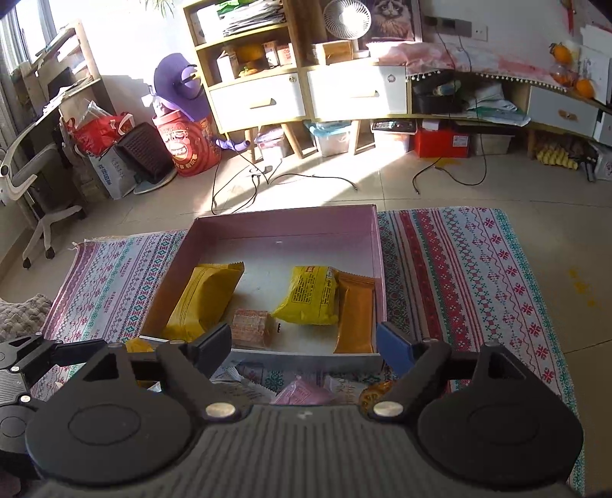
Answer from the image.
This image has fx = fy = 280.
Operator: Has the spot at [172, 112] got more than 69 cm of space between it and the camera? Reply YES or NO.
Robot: YES
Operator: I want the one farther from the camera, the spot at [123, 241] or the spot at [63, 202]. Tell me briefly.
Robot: The spot at [63, 202] lies farther out.
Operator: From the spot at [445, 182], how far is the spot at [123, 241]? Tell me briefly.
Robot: Straight line: 102.6 cm.
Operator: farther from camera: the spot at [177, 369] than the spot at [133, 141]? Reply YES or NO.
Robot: NO
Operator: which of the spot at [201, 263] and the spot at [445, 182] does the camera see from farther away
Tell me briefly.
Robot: The farther one is the spot at [445, 182].
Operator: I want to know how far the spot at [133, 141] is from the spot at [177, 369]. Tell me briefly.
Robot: Approximately 153.1 cm.
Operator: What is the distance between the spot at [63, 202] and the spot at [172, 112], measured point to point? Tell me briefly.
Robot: Close to 106.5 cm.
